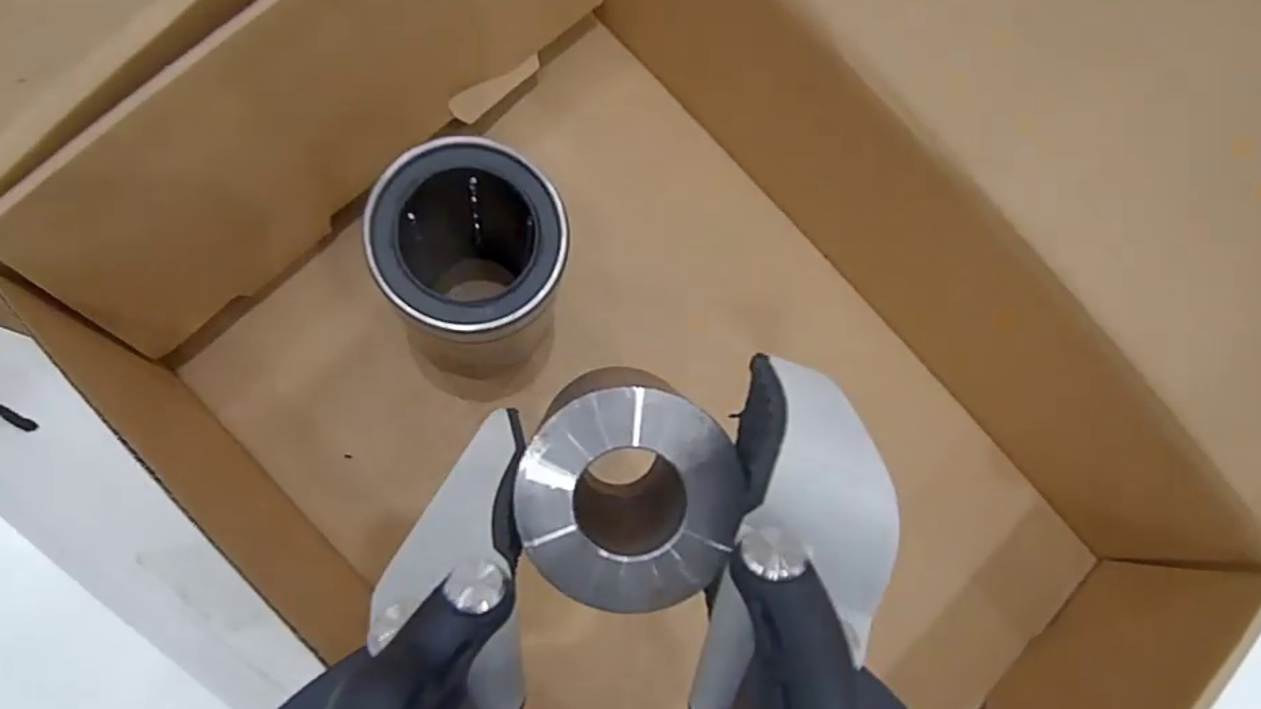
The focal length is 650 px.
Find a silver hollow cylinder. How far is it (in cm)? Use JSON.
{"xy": [462, 223], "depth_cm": 18.7}
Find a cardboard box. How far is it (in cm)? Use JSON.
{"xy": [932, 94], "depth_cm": 16.8}
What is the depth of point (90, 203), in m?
0.16
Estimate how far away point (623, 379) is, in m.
0.12
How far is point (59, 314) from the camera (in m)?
0.17
